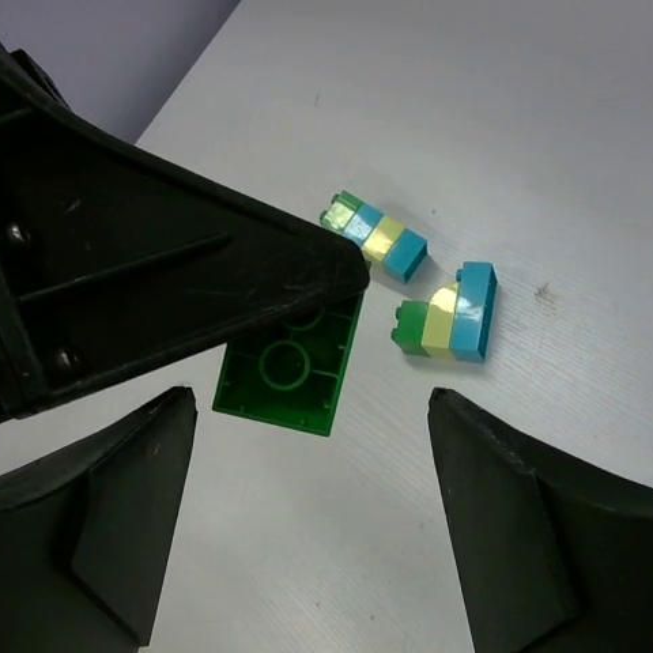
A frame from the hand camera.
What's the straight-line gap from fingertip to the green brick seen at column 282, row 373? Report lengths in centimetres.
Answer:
1.4 centimetres
